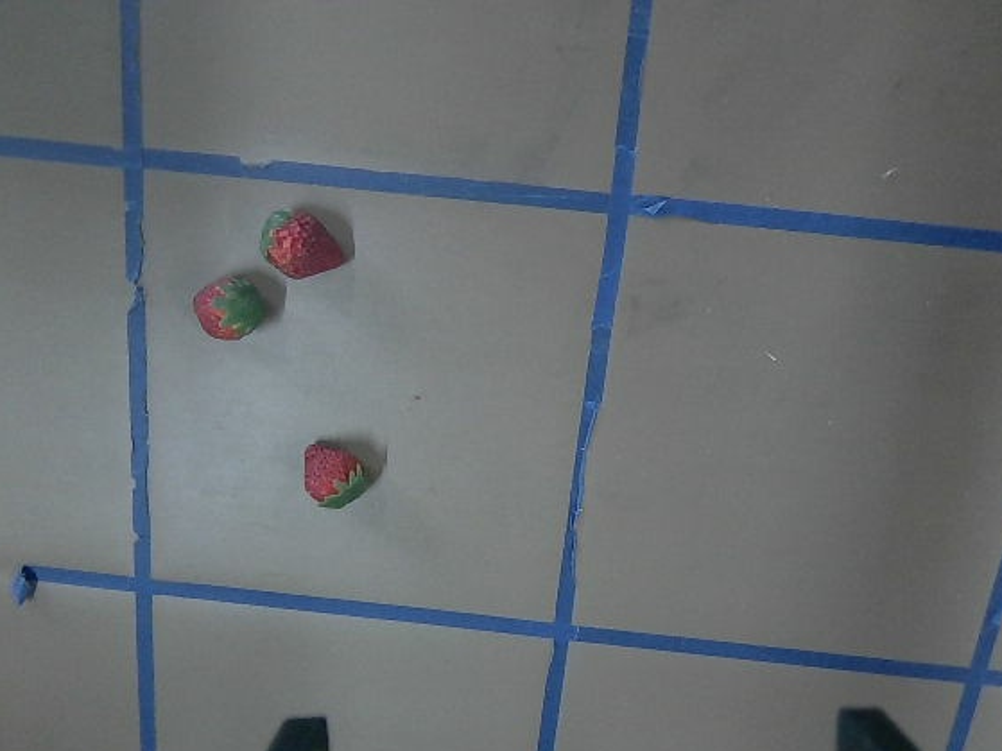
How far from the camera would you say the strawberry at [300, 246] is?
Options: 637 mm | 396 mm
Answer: 396 mm
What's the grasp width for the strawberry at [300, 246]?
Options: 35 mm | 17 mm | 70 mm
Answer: 35 mm
